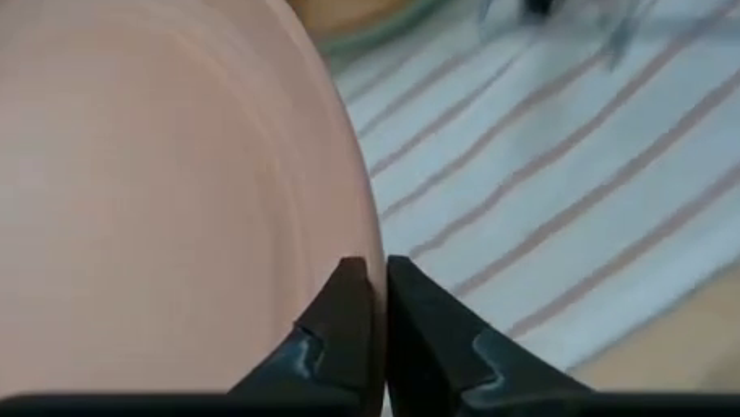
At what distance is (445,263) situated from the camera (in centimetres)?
29.2

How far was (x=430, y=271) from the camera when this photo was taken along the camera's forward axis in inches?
11.57

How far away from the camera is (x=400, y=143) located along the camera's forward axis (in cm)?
33.5

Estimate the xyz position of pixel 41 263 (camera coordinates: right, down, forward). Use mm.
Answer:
(-95, 16, 146)

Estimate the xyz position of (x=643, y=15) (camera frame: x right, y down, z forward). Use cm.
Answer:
(15.1, -10.7, 29.7)

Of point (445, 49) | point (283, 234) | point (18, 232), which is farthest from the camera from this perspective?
point (445, 49)

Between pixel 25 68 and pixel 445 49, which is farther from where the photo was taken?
pixel 445 49

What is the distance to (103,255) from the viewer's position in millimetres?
141

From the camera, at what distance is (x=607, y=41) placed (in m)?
0.301

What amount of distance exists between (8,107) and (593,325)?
0.247 metres

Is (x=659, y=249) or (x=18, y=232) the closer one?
(x=18, y=232)

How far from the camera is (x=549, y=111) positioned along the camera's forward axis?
30.0cm

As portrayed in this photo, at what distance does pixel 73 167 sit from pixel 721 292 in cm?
25.5

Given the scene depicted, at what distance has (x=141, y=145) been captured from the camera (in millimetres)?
135

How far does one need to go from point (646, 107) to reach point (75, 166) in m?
0.266

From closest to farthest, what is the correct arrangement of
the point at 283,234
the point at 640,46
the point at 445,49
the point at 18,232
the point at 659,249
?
the point at 283,234
the point at 18,232
the point at 659,249
the point at 640,46
the point at 445,49

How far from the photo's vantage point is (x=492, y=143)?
30.8 centimetres

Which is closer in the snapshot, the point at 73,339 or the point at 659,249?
the point at 73,339

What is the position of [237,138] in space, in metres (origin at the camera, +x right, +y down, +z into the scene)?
(-0.033, -0.017, 0.127)

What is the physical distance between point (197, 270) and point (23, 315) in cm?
6.1

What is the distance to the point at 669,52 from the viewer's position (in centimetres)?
28.4

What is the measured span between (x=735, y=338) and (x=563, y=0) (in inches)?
8.08

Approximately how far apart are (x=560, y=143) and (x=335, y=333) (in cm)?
25.1
